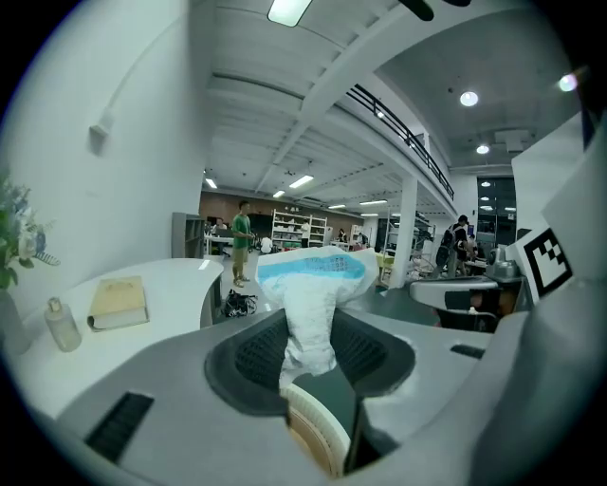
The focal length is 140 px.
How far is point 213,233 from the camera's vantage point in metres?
3.776

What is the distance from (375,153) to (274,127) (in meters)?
1.704

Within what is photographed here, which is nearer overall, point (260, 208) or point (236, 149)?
point (236, 149)

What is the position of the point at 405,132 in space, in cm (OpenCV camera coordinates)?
(241.0, -258.6, 253.0)

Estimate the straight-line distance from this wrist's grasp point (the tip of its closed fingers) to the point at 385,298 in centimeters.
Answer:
273.2

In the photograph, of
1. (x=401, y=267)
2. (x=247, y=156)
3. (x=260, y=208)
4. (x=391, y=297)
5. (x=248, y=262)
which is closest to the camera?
(x=391, y=297)

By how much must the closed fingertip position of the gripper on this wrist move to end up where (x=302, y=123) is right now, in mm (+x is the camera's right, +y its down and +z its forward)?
(-51, -1631, 1522)

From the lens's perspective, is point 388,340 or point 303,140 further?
point 303,140

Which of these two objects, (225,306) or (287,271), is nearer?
(287,271)

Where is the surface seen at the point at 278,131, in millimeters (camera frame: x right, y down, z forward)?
(-457, -1844, 2072)

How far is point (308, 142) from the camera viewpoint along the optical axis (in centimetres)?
234.7

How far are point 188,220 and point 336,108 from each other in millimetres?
2174

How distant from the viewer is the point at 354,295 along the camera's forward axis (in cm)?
9.2

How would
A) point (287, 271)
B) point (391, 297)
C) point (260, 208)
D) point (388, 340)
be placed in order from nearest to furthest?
point (388, 340), point (287, 271), point (391, 297), point (260, 208)

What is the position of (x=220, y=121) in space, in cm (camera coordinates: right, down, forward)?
(-138.0, -192.1, 173.0)

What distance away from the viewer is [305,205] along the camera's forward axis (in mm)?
5370

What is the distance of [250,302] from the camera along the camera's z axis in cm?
200.5

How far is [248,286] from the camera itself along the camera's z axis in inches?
106.57

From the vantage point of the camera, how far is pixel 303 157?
2.923 m

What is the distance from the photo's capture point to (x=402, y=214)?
2.625 meters

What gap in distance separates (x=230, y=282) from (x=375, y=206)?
4.956m

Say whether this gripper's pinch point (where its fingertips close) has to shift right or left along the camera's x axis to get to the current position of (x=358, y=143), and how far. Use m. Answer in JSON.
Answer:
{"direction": "right", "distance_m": 0.796}

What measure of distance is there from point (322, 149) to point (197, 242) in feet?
8.806

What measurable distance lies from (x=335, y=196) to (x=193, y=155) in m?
4.624

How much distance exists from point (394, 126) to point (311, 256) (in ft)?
12.786

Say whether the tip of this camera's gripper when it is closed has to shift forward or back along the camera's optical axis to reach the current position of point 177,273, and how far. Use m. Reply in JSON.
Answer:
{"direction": "forward", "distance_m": 0.401}

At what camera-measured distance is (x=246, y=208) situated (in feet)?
9.140
